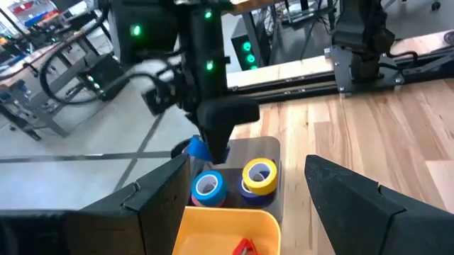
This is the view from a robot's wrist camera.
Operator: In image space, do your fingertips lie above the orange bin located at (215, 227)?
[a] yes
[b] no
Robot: [a]
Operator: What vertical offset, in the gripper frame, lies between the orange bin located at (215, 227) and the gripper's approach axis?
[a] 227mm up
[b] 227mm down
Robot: [b]
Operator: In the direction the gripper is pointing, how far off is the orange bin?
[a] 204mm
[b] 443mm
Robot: [a]
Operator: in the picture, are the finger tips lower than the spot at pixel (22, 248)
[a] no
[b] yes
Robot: [a]
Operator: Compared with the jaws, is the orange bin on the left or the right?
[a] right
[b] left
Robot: [b]
